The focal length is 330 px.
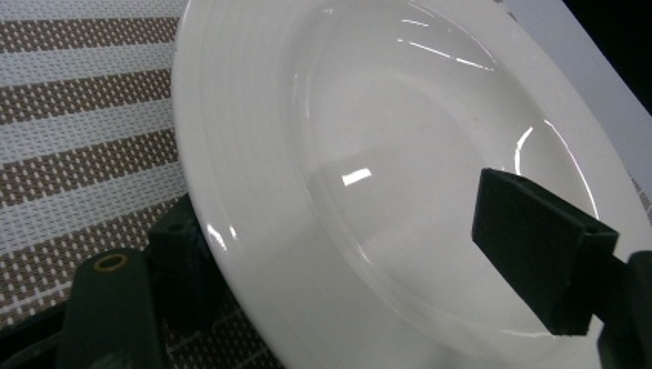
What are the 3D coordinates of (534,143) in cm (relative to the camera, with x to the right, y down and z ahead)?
(11.0, -2.2, 17.5)

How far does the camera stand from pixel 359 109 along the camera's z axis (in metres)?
0.14

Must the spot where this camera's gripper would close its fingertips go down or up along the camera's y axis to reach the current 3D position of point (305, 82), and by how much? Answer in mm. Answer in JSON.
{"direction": "up", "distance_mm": 37}

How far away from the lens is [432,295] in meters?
0.11

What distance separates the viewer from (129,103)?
104mm

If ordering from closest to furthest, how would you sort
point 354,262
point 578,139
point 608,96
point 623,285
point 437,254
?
point 623,285
point 354,262
point 437,254
point 578,139
point 608,96

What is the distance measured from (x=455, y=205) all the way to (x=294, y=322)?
0.10 metres

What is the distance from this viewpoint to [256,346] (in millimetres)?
93

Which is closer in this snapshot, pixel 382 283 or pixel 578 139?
pixel 382 283

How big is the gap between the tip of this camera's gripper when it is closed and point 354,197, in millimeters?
10

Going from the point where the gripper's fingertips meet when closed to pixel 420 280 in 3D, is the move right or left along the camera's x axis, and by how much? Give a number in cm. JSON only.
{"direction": "right", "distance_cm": 2.4}

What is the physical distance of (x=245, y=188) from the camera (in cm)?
7.6

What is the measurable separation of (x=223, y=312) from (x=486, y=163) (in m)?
0.14

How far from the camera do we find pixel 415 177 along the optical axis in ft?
0.47

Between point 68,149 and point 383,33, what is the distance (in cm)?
13.2

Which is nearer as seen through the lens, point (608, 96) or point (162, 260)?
point (162, 260)

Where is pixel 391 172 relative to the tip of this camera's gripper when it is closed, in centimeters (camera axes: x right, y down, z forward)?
(1.7, -0.7, 2.5)

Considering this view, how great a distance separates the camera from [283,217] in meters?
0.08

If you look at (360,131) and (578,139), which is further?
(578,139)

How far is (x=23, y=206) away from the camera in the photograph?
3.22 inches

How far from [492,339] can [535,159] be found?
109 millimetres

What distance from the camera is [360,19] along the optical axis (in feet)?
0.47

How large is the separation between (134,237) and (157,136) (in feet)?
0.11

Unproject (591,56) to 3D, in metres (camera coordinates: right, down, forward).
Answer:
(0.281, -0.136, 0.350)

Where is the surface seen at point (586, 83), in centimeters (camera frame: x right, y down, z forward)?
(24.3, -9.4, 30.9)

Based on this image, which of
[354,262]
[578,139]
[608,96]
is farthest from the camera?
[608,96]

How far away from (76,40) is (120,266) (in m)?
0.09
